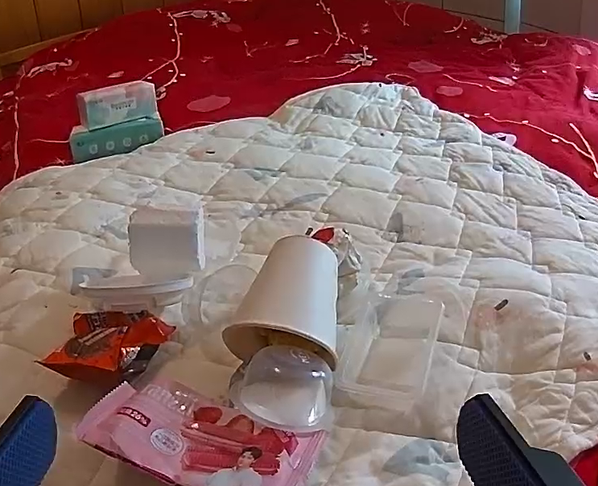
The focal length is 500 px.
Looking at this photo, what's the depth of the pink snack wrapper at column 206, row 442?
Somewhere near 262 mm.

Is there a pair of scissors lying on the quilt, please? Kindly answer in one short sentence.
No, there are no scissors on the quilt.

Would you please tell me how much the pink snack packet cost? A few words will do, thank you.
Sorry, I can't tell its price.

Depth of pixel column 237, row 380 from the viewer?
That's 312 mm.

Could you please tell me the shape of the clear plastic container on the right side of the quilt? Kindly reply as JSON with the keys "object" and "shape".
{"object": "clear plastic container", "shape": "rectangular"}

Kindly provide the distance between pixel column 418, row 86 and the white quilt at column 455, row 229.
Close to 612 mm.

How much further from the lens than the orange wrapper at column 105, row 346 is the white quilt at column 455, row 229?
189 mm behind.

